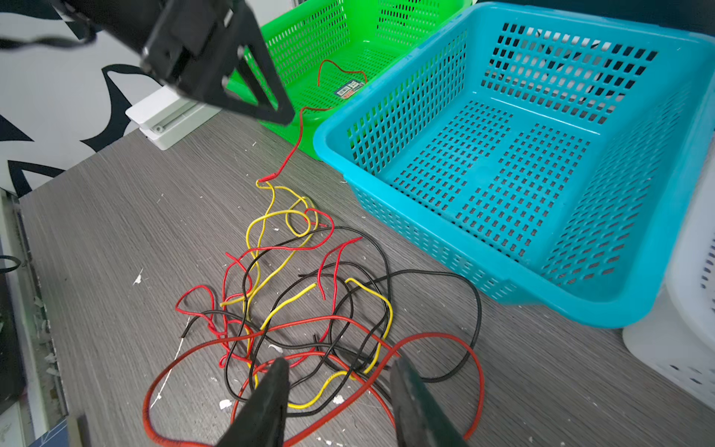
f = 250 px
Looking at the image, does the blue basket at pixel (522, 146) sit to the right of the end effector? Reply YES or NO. YES
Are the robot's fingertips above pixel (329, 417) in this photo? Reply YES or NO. YES.
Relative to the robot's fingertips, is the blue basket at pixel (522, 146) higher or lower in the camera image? In the camera image, the blue basket at pixel (522, 146) appears higher than the robot's fingertips.
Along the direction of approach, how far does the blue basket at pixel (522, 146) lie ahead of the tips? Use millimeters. The blue basket at pixel (522, 146): 280 mm.
